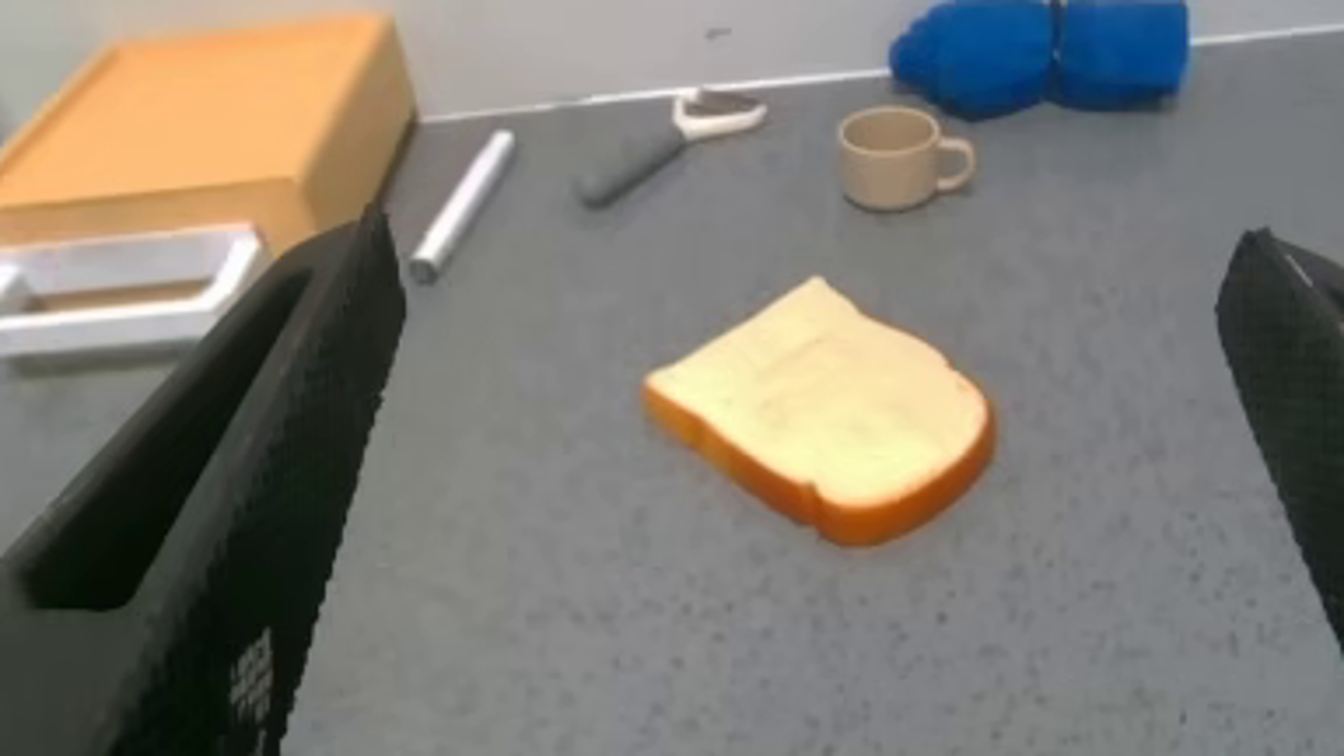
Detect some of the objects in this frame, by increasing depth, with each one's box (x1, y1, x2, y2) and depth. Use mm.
1. bread slice: [644, 280, 994, 546]; 467 mm
2. beige cup: [840, 105, 976, 210]; 603 mm
3. blue rolled cloth: [1054, 0, 1190, 108]; 668 mm
4. white marker: [410, 130, 514, 284]; 681 mm

